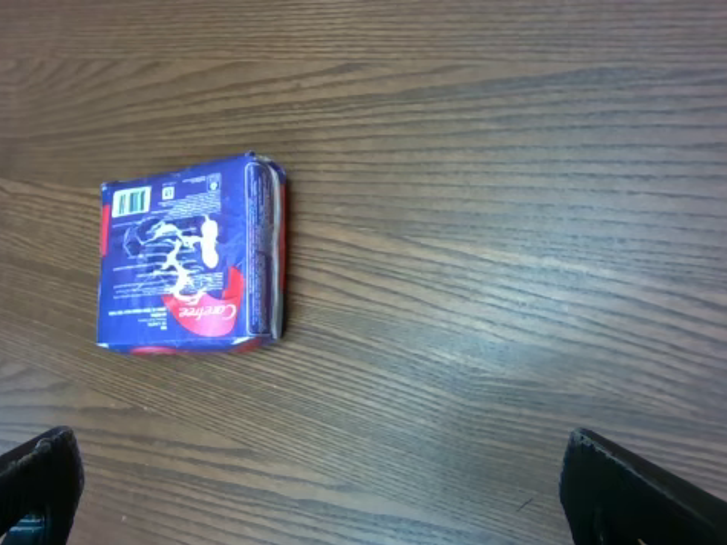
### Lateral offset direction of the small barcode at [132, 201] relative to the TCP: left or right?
left

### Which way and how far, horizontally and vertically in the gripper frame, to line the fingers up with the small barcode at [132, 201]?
left: 12.9 cm, down: 2.4 cm

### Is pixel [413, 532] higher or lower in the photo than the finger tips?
lower

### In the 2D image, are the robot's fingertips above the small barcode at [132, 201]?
no

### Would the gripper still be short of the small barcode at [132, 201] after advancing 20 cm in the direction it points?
yes

